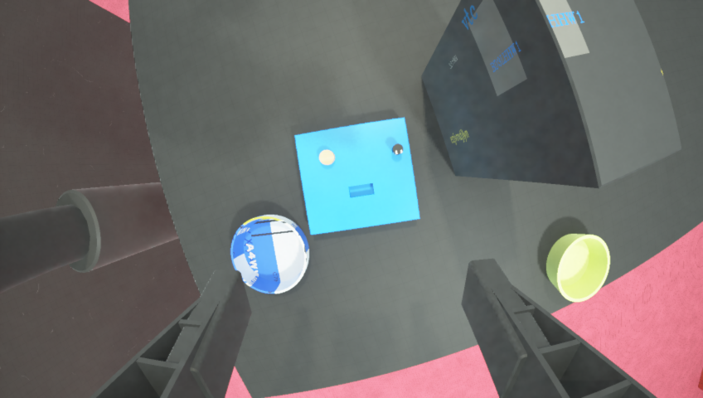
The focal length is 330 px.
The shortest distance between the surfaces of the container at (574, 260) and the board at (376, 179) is 12.4cm.
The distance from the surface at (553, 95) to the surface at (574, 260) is 23.4cm.
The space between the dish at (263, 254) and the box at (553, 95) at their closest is 12.7cm.
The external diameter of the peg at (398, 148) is 0.7cm.
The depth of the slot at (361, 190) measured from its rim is 0.7cm.
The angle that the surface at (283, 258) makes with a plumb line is 90 deg.
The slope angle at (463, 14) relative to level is 90 deg.
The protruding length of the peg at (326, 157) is 0.8cm.
